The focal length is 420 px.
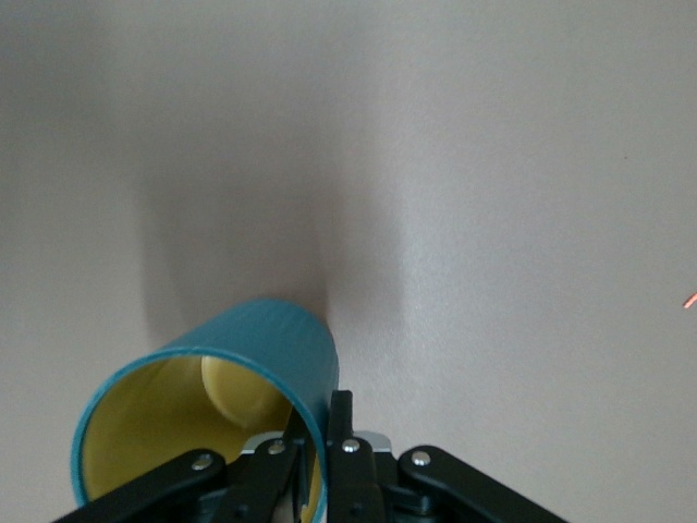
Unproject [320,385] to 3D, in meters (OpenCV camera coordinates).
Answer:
(-0.011, 0.044, 0.152)

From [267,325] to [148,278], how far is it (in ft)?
0.300

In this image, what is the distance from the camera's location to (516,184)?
0.715 ft

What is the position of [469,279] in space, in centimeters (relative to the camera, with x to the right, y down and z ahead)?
(6.3, 0.9, 22.2)

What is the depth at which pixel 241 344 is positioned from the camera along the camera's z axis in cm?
13.1

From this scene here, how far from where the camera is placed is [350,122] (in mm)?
212

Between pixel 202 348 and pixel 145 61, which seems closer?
pixel 202 348

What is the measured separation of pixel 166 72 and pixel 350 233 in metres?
0.121

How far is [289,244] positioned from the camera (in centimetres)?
21.7

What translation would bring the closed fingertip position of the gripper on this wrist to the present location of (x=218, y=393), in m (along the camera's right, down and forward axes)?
(-0.057, 0.007, 0.051)

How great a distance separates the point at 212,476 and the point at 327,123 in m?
0.165

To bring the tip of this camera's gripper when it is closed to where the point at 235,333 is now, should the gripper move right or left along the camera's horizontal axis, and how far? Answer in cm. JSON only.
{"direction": "left", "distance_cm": 2.8}

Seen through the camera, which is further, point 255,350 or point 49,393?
point 49,393

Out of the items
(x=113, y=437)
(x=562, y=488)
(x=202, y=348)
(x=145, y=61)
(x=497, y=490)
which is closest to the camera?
(x=497, y=490)

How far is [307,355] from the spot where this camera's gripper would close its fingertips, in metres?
0.025

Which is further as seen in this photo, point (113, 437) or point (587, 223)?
point (587, 223)

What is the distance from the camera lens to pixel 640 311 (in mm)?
226

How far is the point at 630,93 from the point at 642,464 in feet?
0.666

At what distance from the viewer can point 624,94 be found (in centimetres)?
21.5

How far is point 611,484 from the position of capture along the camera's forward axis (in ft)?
0.773

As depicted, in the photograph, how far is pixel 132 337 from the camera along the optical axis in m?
0.220

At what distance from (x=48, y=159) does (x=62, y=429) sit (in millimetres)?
142

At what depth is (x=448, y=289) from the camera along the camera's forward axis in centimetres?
22.2

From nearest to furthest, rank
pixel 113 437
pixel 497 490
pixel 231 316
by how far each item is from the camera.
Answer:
pixel 497 490 < pixel 113 437 < pixel 231 316

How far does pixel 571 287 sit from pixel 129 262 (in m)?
0.232

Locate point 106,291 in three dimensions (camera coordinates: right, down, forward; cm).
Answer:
(-12.7, 1.5, 21.7)

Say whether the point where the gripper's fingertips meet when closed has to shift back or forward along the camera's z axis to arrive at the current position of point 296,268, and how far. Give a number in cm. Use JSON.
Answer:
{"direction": "forward", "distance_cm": 5.5}
